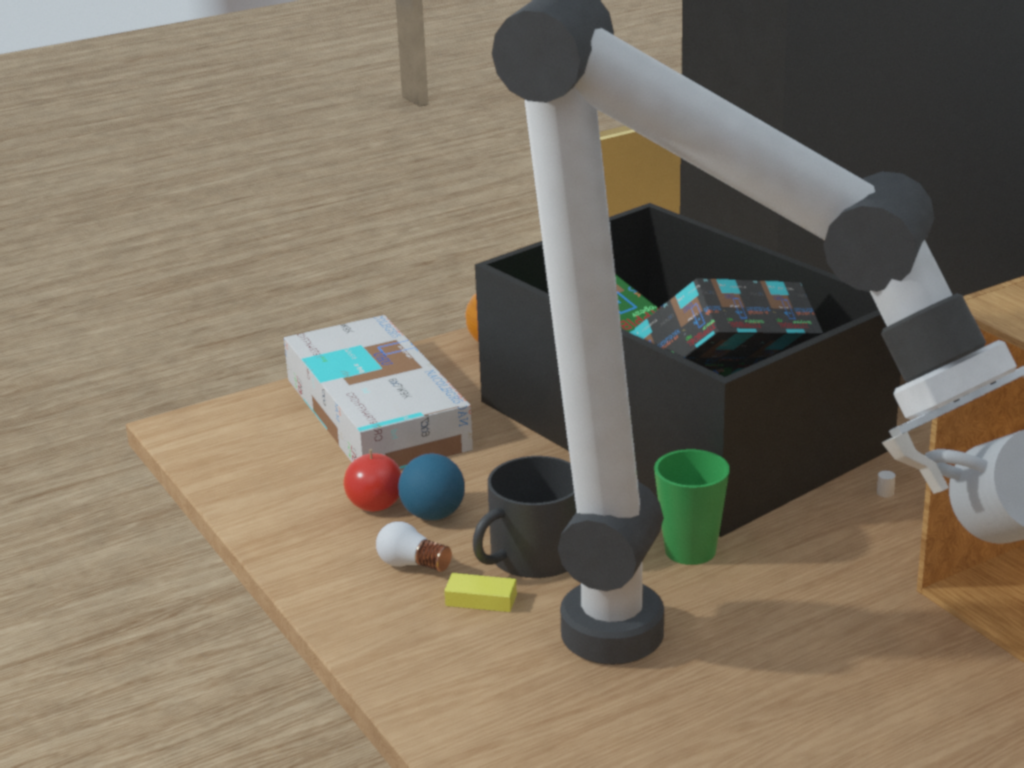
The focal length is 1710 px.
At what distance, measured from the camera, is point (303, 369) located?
6.311 feet

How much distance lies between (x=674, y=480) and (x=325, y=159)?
10.842 ft

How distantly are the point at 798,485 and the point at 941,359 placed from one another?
453 millimetres

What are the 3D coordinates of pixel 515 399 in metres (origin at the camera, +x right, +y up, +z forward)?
(0.004, -0.017, 1.878)

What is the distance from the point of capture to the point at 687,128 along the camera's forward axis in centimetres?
128.6

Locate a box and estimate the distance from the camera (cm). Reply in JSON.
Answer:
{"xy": [378, 392], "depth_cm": 184.4}

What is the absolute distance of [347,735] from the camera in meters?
2.56

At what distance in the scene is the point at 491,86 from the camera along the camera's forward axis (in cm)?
533.0

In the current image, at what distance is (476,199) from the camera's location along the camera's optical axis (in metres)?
4.49

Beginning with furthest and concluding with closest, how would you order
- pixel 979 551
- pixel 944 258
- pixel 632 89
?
1. pixel 944 258
2. pixel 979 551
3. pixel 632 89

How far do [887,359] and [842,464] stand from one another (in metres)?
0.12

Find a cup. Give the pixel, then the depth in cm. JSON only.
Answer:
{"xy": [691, 503], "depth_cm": 158.7}

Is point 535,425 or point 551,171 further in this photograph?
point 535,425

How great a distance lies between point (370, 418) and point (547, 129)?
0.57 meters

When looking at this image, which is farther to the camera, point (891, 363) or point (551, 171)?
point (891, 363)

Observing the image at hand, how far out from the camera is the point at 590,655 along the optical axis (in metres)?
1.49

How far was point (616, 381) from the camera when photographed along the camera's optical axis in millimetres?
1398

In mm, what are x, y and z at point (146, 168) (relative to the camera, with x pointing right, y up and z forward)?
(-1023, 603, 4780)

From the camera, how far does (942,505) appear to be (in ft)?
5.05
